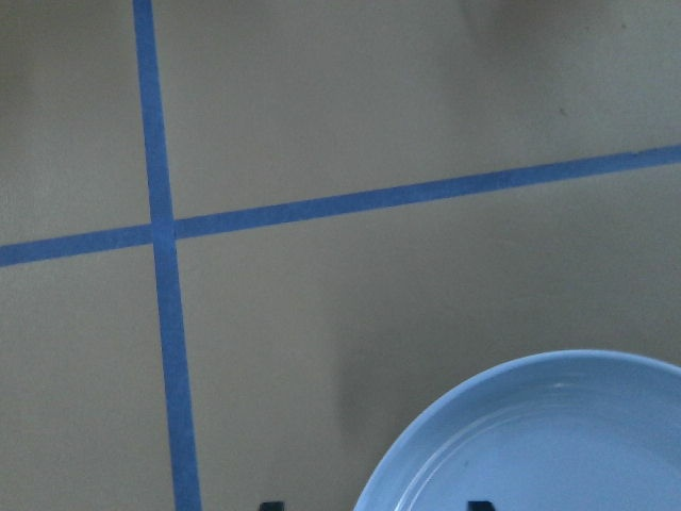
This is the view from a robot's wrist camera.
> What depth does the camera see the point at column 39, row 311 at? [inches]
It's about 8.2 inches away.
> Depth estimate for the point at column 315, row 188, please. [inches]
Approximately 9.0 inches.
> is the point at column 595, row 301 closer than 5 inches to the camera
Nope.
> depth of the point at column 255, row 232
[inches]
It's roughly 8.8 inches from the lens.
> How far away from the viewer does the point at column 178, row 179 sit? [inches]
Estimated at 8.9 inches.
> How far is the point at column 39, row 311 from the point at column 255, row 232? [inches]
Best guess: 3.8 inches.
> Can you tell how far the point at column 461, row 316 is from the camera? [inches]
Around 8.6 inches.
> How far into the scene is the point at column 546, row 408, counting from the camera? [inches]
The point at column 546, row 408 sits about 8.1 inches away.
